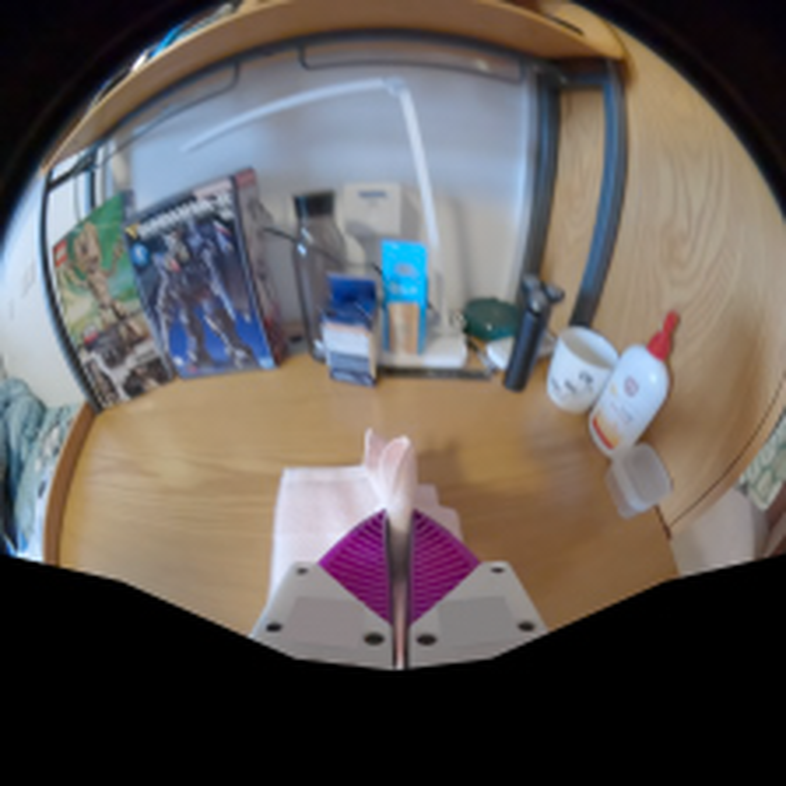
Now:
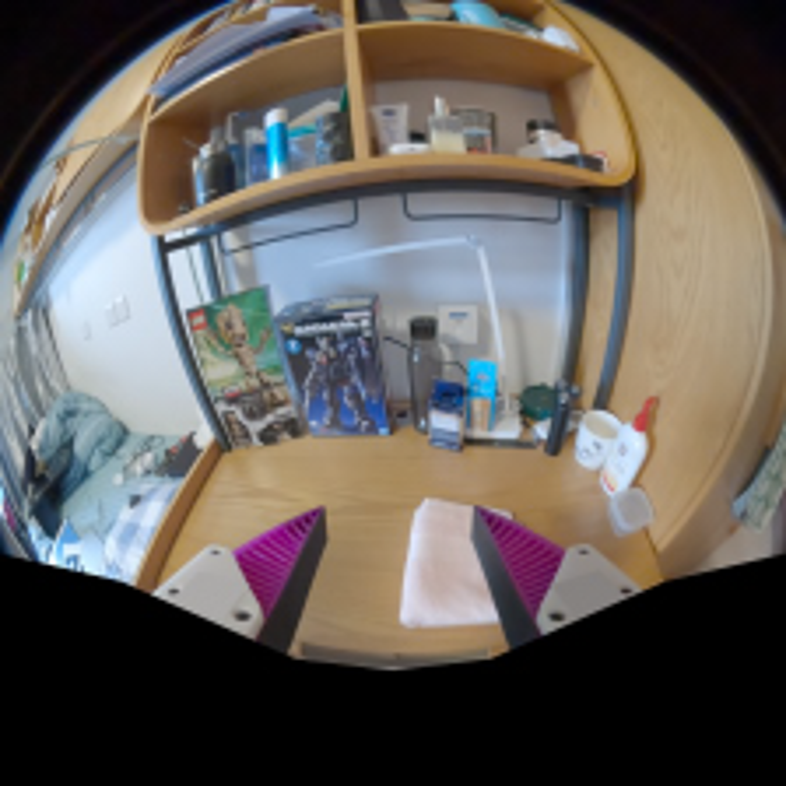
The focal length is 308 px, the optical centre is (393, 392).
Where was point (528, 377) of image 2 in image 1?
[472, 287]
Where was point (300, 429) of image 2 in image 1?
[166, 372]
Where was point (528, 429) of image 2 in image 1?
[476, 354]
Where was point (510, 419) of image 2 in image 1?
[450, 339]
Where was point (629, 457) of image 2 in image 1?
[641, 398]
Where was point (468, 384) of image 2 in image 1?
[383, 284]
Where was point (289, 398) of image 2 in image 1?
[148, 330]
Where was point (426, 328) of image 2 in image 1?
[315, 200]
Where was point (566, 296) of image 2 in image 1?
[525, 186]
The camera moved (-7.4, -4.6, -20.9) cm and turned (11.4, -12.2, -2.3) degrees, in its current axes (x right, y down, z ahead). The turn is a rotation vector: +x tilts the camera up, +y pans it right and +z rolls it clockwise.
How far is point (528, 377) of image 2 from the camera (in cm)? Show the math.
Match in image 1: (472, 287)
Lens distortion: too large to triangulate
Estimated depth ≈ 77.9 cm
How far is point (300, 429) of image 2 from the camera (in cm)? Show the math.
Match in image 1: (166, 372)
Lens distortion: too large to triangulate
Estimated depth ≈ 71.2 cm
